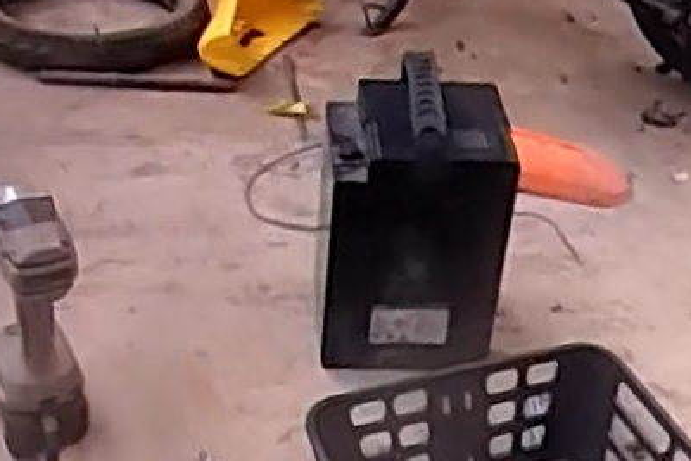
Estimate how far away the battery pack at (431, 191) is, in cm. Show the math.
Edges: (425, 51), (413, 370)
Actual size ≈ 32.7 cm
Size in pixels = √((425 − 413)² + (370 − 51)²) = 319 px
Focal length ≈ 1190 px
Distance = focal length × actual size ÷ size in pixels = 1190 × 32.7 ÷ 319 = 122.0 cm
